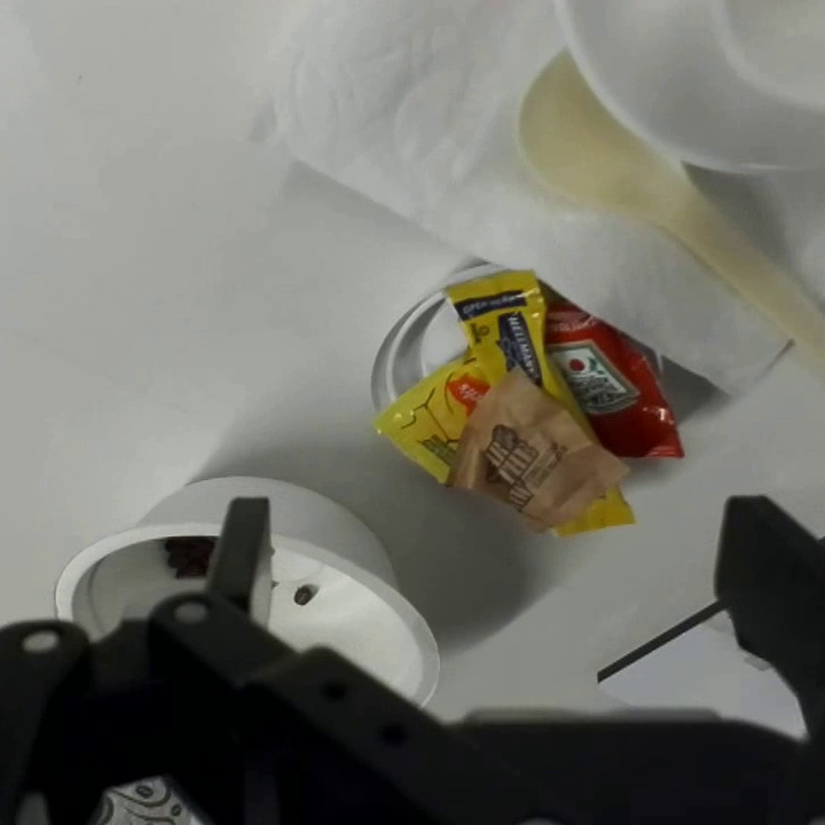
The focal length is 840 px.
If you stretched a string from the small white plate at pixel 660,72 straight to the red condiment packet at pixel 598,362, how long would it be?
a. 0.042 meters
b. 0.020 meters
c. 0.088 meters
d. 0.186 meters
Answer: c
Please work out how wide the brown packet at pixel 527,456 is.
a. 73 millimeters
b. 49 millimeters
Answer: b
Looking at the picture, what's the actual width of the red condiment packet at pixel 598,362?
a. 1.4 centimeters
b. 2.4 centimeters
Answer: b
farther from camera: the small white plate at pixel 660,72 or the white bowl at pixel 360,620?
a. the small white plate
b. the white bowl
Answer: b
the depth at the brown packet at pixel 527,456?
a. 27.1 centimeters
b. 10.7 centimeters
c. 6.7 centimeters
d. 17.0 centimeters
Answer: a
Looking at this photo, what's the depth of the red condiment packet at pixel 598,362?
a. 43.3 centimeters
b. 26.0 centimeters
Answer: b
